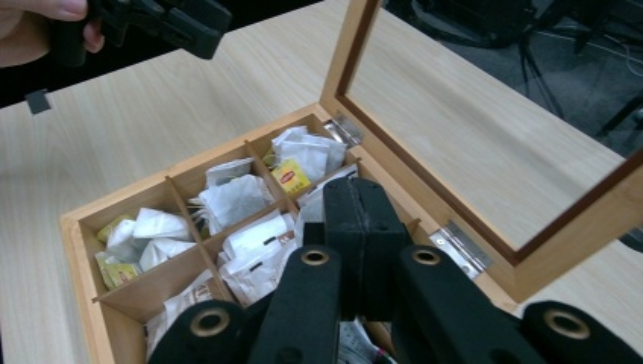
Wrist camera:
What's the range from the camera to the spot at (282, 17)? 55.2 cm
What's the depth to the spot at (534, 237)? 19.2 cm
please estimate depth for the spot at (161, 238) 24.7 cm
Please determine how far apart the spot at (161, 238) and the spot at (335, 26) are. 43.7 cm
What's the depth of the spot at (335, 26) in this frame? 53.5 cm
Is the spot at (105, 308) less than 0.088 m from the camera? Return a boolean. false
